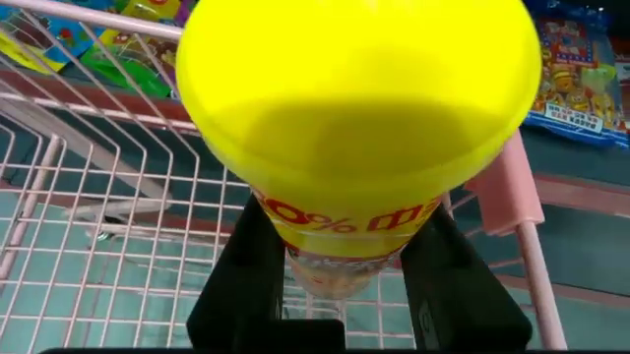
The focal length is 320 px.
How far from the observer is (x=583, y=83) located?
1.417 feet

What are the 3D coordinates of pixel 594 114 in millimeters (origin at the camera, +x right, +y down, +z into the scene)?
(362, -92, 414)

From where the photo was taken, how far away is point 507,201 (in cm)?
15.3

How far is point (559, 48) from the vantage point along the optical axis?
0.45 m

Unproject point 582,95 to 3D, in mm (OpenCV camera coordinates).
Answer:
(355, -119, 424)

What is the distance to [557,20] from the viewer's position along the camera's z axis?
0.47 m

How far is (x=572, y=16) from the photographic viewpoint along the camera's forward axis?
18.50 inches

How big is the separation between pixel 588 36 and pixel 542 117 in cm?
17.8

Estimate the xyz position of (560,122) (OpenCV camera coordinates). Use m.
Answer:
(0.311, -0.080, 0.404)

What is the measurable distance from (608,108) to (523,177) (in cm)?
40.7

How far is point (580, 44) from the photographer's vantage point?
1.494 ft

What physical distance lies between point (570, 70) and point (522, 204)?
1.373ft

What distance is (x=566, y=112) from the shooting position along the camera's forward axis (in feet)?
1.35

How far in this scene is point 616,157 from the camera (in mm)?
436

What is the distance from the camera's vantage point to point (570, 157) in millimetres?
426

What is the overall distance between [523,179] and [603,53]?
473mm
